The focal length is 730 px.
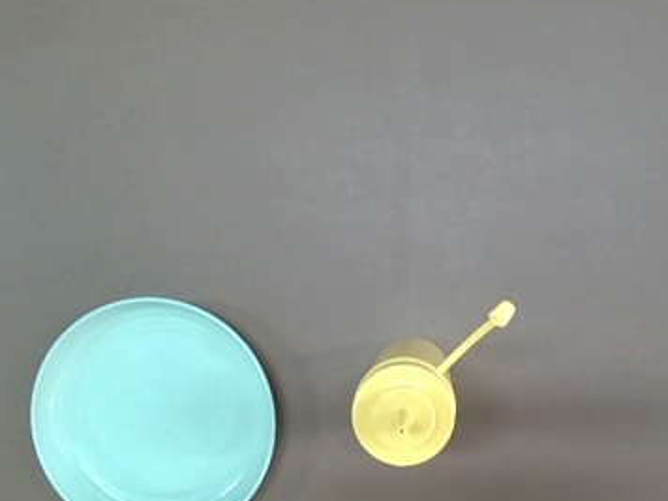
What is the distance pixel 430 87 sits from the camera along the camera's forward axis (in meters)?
0.587

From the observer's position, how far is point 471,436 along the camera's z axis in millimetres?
575

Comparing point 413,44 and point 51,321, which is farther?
point 51,321

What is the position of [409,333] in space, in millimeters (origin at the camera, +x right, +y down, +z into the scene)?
(62, 67, 585)

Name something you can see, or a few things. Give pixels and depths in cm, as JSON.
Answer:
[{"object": "mint green plate", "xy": [156, 419], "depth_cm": 61.3}, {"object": "yellow mustard bottle", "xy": [404, 413], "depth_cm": 41.3}]

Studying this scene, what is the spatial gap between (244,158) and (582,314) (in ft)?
0.984

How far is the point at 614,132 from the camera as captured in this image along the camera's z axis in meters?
0.561

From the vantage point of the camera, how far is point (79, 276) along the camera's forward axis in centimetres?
63.4

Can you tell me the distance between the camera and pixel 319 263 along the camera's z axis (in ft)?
1.965

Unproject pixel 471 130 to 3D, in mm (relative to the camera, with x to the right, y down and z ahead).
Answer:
(111, -95, 580)

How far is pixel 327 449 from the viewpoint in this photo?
59.5cm

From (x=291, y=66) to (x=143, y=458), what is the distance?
13.48 inches

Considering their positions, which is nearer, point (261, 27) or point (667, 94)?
point (667, 94)

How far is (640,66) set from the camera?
55.9 centimetres

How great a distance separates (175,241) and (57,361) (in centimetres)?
13.4

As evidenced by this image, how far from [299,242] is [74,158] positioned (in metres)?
0.197

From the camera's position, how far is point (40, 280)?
639 mm
